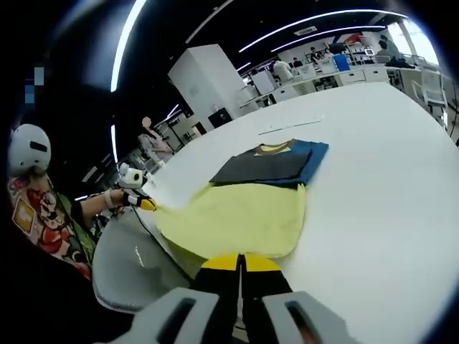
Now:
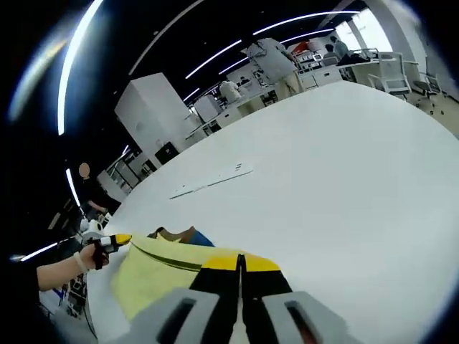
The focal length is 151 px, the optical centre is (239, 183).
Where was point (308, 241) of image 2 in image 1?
[352, 139]
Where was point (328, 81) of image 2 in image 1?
[376, 79]
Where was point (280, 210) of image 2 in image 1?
[340, 132]
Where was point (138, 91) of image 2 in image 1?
[194, 58]
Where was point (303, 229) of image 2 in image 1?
[350, 136]
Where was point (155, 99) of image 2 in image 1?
[212, 67]
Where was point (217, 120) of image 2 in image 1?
[273, 95]
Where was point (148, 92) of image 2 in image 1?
[205, 60]
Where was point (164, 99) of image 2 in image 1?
[220, 68]
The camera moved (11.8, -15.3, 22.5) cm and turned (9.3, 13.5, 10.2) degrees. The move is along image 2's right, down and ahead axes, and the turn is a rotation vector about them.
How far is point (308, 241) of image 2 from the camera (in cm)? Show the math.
In image 1: (352, 139)
Lens distortion: too large to triangulate
Estimated depth ~ 12.7 cm
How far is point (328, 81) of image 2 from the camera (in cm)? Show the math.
In image 1: (376, 79)
Lens distortion: too large to triangulate
Estimated depth ~ 134.5 cm
